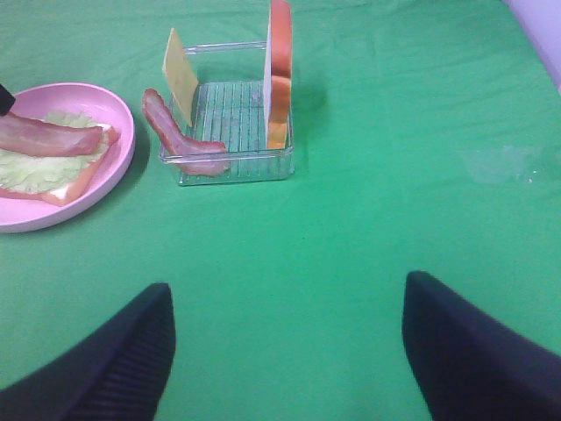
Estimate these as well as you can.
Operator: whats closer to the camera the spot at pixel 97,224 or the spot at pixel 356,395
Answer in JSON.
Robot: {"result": "spot at pixel 356,395"}
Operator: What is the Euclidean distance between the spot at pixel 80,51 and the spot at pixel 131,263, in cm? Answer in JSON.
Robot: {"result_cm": 38.0}
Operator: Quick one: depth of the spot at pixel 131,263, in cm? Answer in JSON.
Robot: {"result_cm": 40.9}
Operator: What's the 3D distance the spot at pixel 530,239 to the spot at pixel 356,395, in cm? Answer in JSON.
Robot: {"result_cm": 21.4}
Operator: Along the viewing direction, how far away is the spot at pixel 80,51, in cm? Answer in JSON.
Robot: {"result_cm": 63.3}
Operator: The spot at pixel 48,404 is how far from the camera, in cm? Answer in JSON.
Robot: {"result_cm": 6.6}
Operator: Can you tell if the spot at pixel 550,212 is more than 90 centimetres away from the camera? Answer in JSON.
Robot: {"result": false}
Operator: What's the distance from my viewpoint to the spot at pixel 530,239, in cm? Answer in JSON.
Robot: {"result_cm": 40.0}
